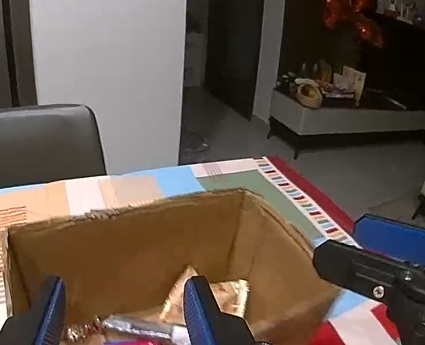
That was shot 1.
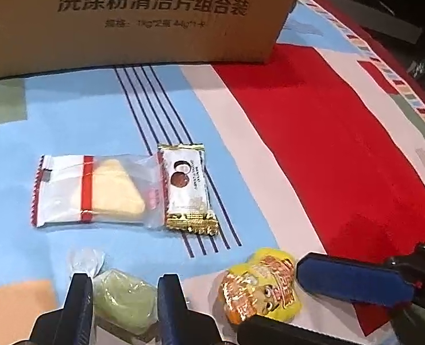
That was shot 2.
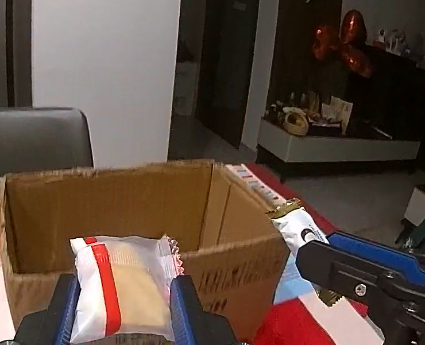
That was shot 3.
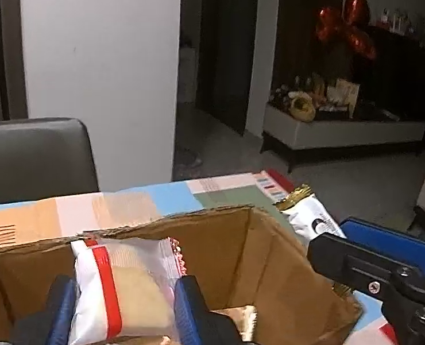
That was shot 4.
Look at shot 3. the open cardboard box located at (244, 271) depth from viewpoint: 0.3 metres
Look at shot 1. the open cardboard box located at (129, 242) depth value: 0.3 metres
